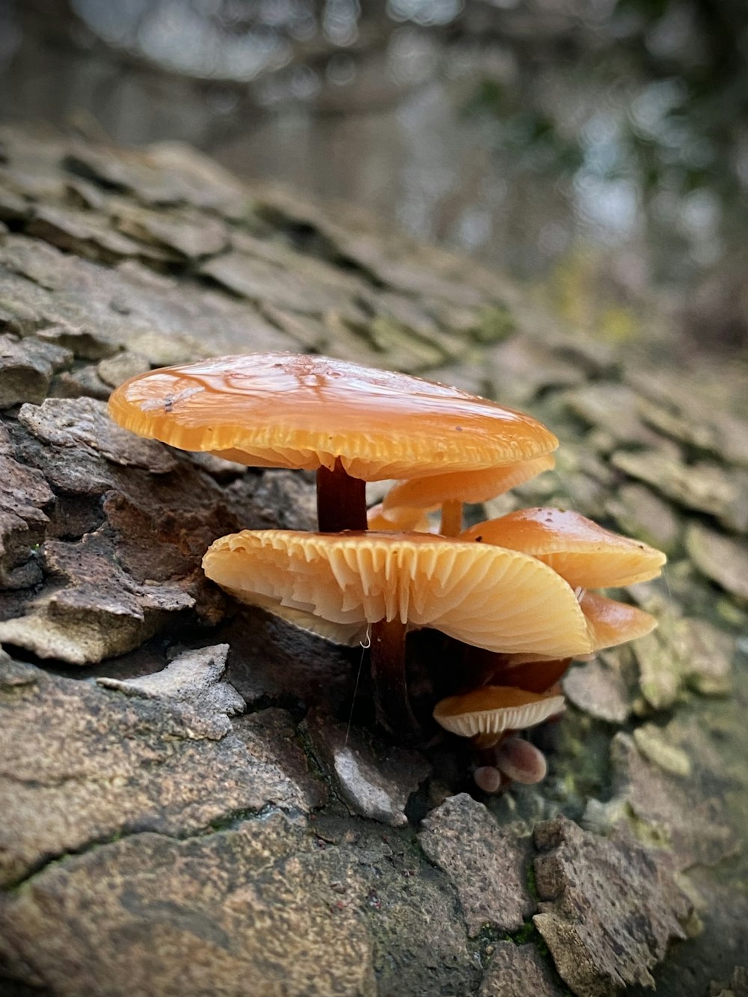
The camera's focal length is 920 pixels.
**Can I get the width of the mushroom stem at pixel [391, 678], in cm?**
0.4 cm.

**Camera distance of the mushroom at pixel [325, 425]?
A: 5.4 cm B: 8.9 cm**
B

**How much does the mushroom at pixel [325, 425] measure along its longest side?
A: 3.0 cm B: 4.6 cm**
B

